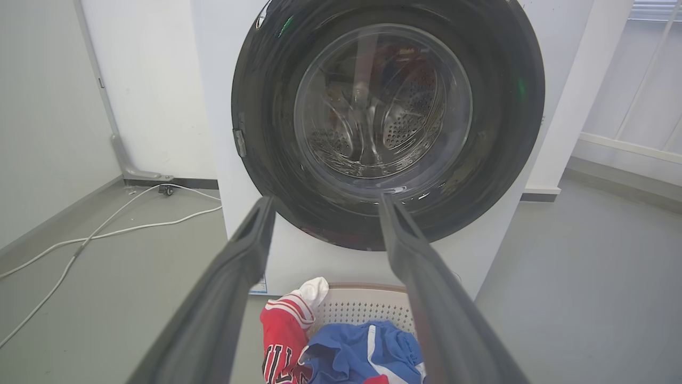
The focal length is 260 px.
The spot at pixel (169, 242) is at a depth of 0.88 meters.
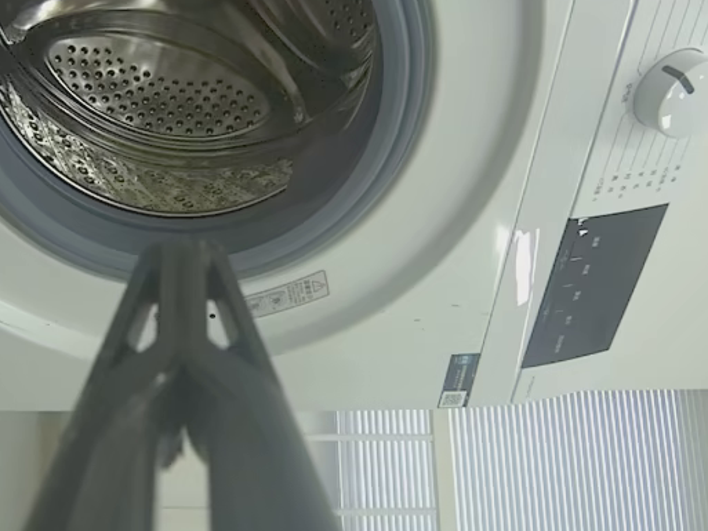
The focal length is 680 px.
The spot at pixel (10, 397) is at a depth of 0.57 meters.
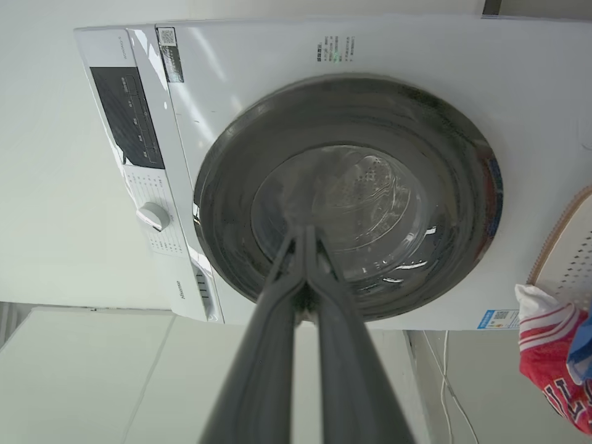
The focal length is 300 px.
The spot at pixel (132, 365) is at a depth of 1.28 meters.
